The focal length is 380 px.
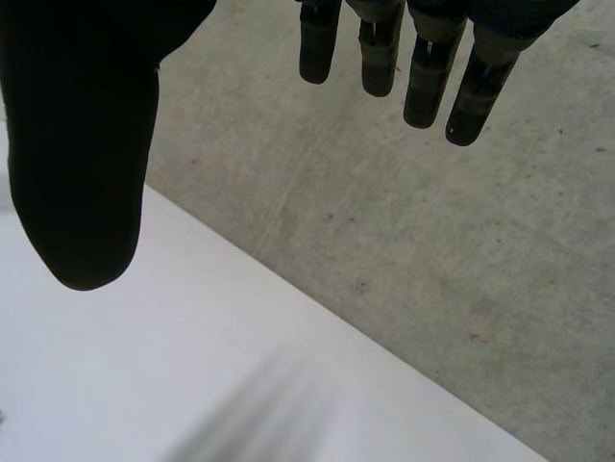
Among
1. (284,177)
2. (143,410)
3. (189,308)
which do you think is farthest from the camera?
(284,177)

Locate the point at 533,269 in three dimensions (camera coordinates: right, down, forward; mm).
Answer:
(360, 64, 588)

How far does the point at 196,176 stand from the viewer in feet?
2.578

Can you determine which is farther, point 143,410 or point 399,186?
point 399,186

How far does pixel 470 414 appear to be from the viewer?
2.019 ft

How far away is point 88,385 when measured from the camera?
34.0cm

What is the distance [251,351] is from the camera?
48.3 cm

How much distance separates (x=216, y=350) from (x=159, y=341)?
69mm

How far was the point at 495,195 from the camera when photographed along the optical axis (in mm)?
597

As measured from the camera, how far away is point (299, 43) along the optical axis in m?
0.683

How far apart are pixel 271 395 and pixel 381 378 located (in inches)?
8.47

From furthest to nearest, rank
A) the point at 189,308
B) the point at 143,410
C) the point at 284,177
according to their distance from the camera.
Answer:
the point at 284,177 → the point at 189,308 → the point at 143,410

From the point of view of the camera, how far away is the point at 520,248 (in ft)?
1.942

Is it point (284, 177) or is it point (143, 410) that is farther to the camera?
point (284, 177)

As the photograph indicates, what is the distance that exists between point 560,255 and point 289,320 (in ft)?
1.406

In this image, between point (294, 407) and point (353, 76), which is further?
point (353, 76)

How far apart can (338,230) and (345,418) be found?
1.072ft

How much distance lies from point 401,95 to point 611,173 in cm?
32.8

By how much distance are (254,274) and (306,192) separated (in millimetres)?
179

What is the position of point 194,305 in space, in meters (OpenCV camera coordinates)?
(-0.148, 0.105, 0.511)

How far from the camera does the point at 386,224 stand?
0.661 m

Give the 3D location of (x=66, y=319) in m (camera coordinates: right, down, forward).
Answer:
(-0.244, 0.094, 0.386)

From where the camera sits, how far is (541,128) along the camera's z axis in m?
0.565
